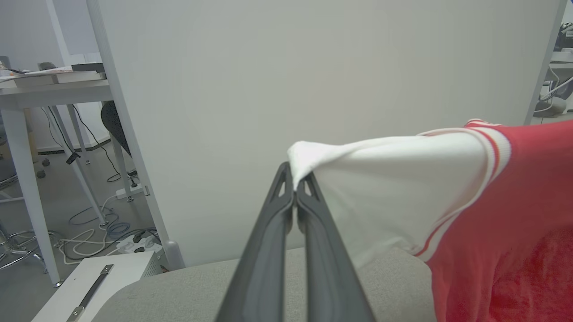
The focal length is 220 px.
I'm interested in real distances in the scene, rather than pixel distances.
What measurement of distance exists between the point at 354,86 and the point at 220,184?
47.0 cm

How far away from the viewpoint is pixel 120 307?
0.405 meters

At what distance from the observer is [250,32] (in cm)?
50.5

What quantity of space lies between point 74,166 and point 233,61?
1085 millimetres

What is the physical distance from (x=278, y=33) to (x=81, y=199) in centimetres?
182.0

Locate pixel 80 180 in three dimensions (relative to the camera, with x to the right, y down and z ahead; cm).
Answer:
(-105.7, 13.9, 108.4)

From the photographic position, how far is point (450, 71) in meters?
0.581

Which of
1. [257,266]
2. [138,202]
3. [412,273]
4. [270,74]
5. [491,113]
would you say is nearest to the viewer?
[257,266]

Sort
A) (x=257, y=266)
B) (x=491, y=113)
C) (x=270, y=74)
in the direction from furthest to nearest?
(x=491, y=113), (x=270, y=74), (x=257, y=266)

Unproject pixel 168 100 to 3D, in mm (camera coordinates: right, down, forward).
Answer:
(-299, -134, 549)

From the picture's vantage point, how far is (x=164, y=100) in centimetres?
55.0

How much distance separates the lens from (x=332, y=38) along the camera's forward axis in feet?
1.721

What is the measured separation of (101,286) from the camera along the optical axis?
2.157 ft

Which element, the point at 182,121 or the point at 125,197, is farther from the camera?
the point at 125,197

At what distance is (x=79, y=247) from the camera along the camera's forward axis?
1.044 metres

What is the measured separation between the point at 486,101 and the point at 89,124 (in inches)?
132.00

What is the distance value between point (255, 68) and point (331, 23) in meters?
0.210

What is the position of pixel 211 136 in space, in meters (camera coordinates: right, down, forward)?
(-0.203, -0.047, 0.593)

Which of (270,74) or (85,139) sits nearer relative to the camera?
(270,74)

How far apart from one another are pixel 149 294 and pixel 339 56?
675 mm

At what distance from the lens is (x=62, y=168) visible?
2004 millimetres

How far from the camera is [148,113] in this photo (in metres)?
0.558

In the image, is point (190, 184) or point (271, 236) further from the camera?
point (190, 184)
